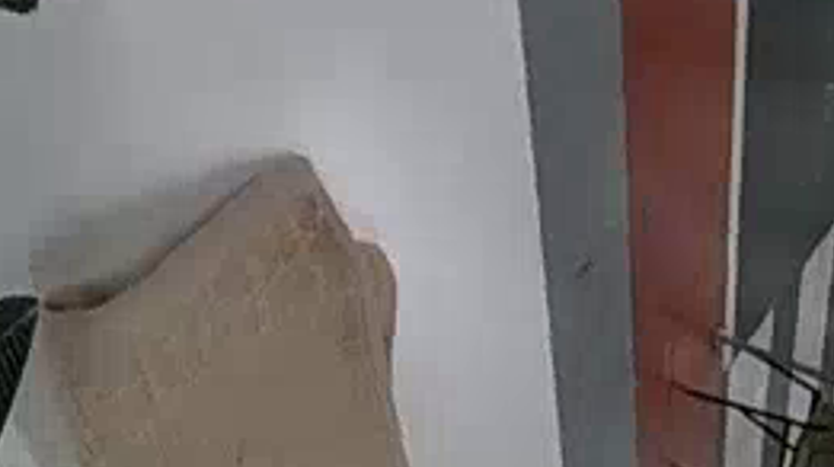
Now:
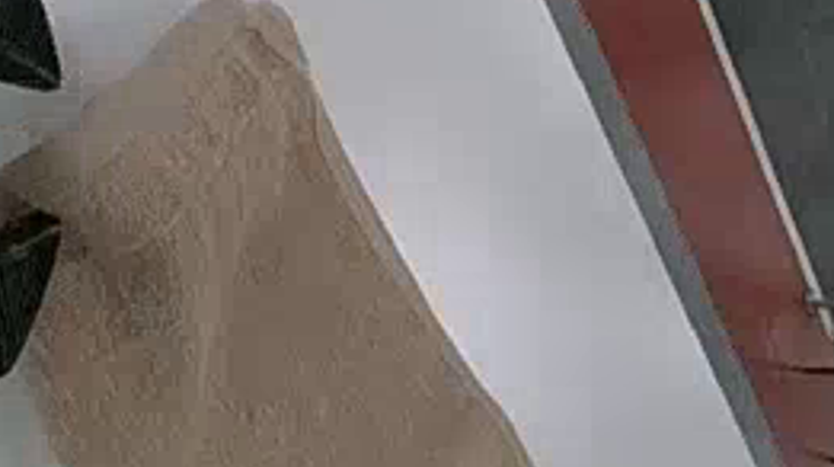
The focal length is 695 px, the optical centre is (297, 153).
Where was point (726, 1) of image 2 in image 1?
[765, 34]
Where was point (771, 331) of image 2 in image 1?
[674, 350]
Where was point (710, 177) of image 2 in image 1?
[677, 198]
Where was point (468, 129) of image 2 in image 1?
[394, 169]
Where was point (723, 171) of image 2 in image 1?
[692, 196]
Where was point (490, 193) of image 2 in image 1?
[396, 232]
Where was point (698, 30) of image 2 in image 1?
[725, 55]
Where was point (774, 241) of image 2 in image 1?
[711, 273]
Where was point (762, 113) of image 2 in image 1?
[752, 152]
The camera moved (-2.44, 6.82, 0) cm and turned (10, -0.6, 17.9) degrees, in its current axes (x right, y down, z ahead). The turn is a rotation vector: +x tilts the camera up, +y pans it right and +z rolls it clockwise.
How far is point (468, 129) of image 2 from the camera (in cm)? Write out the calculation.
In image 1: (394, 169)
Lens distortion: small
With the camera's turn undone = (394, 169) rotated by (-10, 0.6, -17.9) degrees = (422, 258)
Parallax in y = 258 − 129 = 129 px
Pixels from centre = 258 − 153 = 105 px
Depth = (focal length × move down − pixels from centre × move ahead) ÷ parallax = (695 × 6.82 − 105 × 0) ÷ 129 = (4739.9 − 0) ÷ 129 = 4739.9 ÷ 129 = 36.7 cm
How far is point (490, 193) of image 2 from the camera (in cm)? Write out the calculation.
In image 1: (396, 232)
Lens distortion: small
With the camera's turn undone = (396, 232) rotated by (-10, 0.6, -17.9) degrees = (446, 320)
Parallax in y = 320 − 193 = 127 px
Pixels from centre = 320 − 153 = 167 px
Depth = (focal length × move down − pixels from centre × move ahead) ÷ parallax = (695 × 6.82 − 167 × 0) ÷ 127 = (4739.9 − 0) ÷ 127 = 4739.9 ÷ 127 = 37.3 cm
